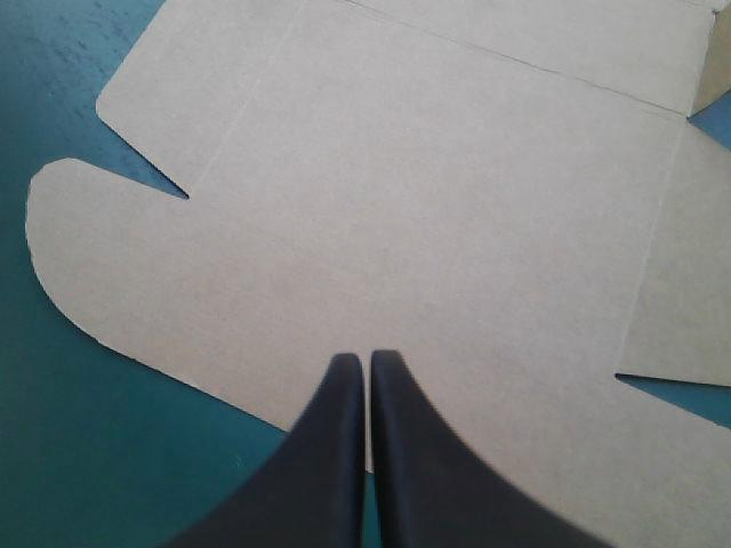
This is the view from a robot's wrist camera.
Estimate how far the spot at pixel (306, 329) lies from the spot at pixel (572, 119) in the physical scene. -> Close to 22.9 centimetres.
Estimate how far the spot at pixel (214, 65) lies from the spot at pixel (351, 194) in the physical scene. -> Close to 14.4 centimetres.
Estimate how far the spot at pixel (303, 268) lies from the spot at pixel (376, 437) in the physical scene. -> Close to 25.1 centimetres.
For my depth test, please say which of the spot at pixel (351, 194) and the spot at pixel (376, 437) is the farther object. -> The spot at pixel (351, 194), by depth.
From the camera's point of view, which is nearer: the spot at pixel (306, 329) or the spot at pixel (572, 119)? -> That's the spot at pixel (306, 329).
which is nearer, the spot at pixel (303, 268) or the spot at pixel (214, 65) -> The spot at pixel (303, 268), by the look of it.
